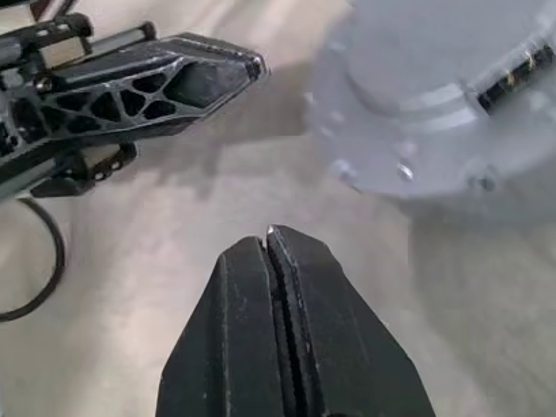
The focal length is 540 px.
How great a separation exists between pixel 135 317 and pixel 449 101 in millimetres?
161

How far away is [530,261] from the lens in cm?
13.4

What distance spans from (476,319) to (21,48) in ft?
0.535

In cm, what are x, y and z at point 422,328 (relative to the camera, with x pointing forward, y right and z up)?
(14.4, 3.7, -3.1)

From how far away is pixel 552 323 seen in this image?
0.420ft

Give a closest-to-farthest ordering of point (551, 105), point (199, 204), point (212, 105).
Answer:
point (551, 105) → point (212, 105) → point (199, 204)

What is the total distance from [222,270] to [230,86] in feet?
0.294

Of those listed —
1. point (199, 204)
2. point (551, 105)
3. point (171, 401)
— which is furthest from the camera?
point (199, 204)

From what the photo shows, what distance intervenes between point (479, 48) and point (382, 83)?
0.077 ft

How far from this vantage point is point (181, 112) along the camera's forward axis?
0.168 metres

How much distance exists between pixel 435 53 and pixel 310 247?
0.218 ft

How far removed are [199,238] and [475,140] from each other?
0.416 feet

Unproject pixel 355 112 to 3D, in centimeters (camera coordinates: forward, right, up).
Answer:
(14.4, 2.0, 2.6)

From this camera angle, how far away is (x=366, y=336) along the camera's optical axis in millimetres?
70

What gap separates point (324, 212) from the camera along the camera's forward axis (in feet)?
0.588

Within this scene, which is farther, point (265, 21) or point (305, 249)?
point (265, 21)

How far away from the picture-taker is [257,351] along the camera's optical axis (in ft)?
0.212

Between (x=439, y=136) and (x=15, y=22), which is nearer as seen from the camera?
(x=439, y=136)

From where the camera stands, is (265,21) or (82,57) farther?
(265,21)

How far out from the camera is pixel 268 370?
6.3 cm

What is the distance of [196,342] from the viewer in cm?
7.0

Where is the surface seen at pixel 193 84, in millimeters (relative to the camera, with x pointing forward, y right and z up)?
(161, -26, 38)

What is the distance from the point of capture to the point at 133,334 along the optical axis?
22.4cm
